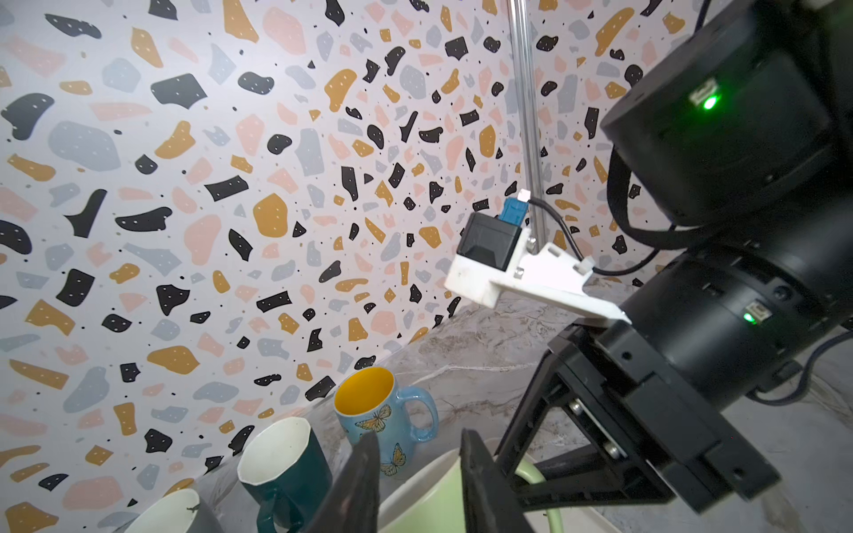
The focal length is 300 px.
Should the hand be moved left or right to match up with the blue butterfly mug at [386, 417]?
Left
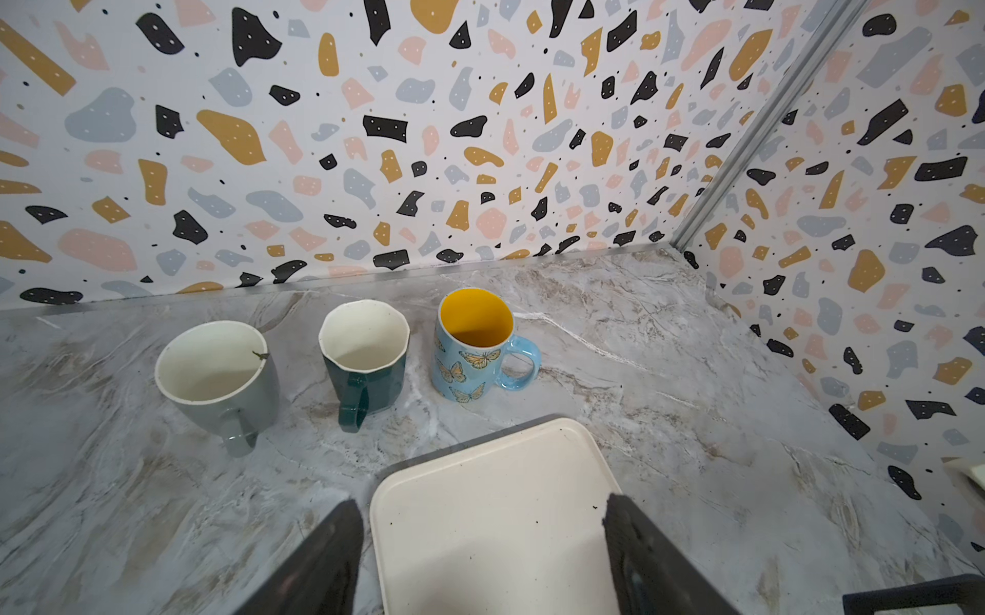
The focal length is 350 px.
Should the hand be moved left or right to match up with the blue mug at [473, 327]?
Left
